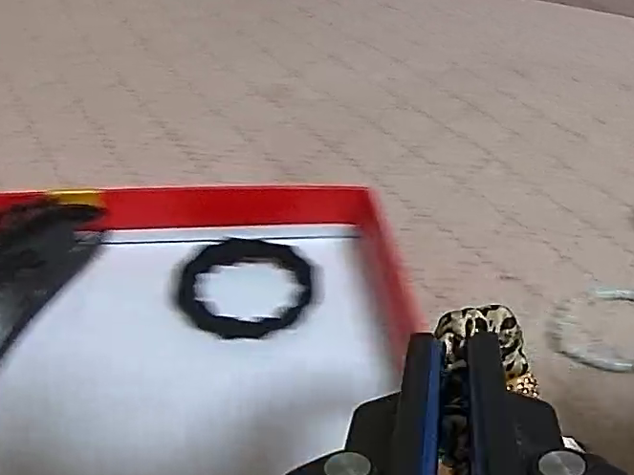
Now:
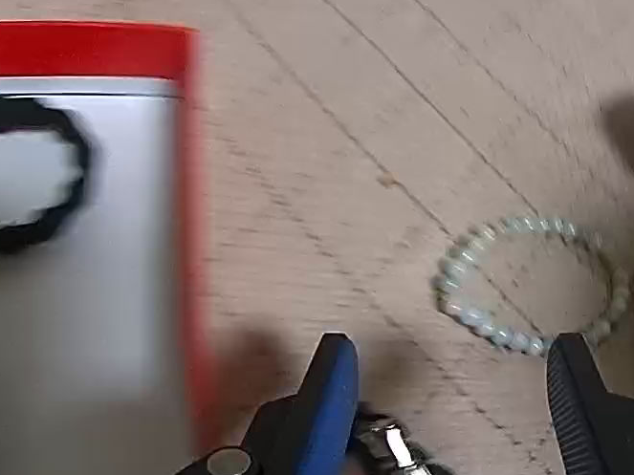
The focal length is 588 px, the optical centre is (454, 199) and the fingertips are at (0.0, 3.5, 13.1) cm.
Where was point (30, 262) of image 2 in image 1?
[279, 342]
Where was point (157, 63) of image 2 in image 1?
[346, 213]
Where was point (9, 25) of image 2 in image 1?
[225, 189]
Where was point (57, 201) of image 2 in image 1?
[292, 304]
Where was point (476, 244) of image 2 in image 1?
[571, 308]
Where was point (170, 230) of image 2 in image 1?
[383, 320]
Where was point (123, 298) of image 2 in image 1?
[353, 359]
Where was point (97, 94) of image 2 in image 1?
[300, 237]
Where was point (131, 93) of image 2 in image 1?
[327, 235]
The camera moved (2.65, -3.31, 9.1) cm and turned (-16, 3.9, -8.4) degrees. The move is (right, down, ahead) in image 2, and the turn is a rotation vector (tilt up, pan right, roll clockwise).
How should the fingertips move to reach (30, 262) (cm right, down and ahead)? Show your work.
In image 1: (279, 342)
Lens distortion: too large to triangulate
Estimated depth ≈ 12.5 cm
Right of the camera ≈ -11.2 cm
Down from the camera ≈ 1.7 cm
From the fingertips = (right, down, depth) − fingertips = (-11.2, 1.7, 12.5) − (0.0, 3.5, 13.1) = (-11.2, -1.8, -0.6) cm
Would closing now pinch that exact spot? no
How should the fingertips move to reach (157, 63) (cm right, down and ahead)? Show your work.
In image 1: (346, 213)
Lens distortion: too large to triangulate
Estimated depth ≈ 15.7 cm
Right of the camera ≈ -8.9 cm
Down from the camera ≈ -4.1 cm
From the fingertips = (right, down, depth) − fingertips = (-8.9, -4.1, 15.7) − (0.0, 3.5, 13.1) = (-8.9, -7.6, 2.6) cm
Would closing now pinch that exact spot? no
